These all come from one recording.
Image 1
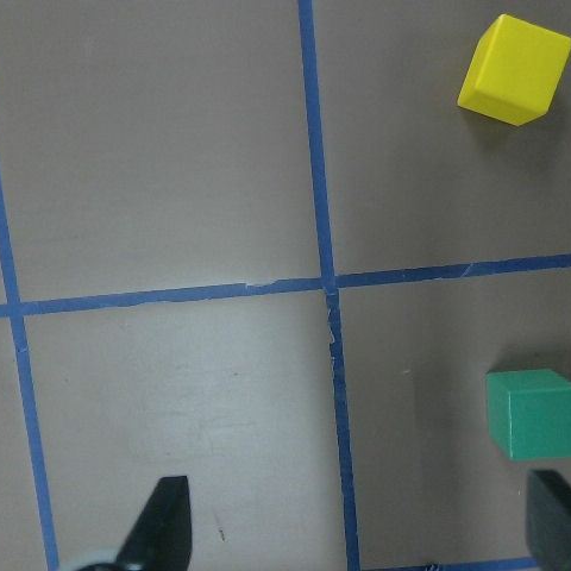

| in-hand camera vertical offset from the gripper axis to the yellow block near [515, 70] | Up 17.1 centimeters |
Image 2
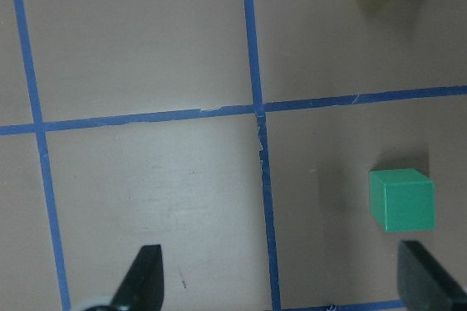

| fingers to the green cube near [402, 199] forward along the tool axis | 20.7 centimeters |
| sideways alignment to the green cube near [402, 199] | Right 13.5 centimeters |
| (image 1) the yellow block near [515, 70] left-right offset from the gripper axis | Right 11.4 centimeters |
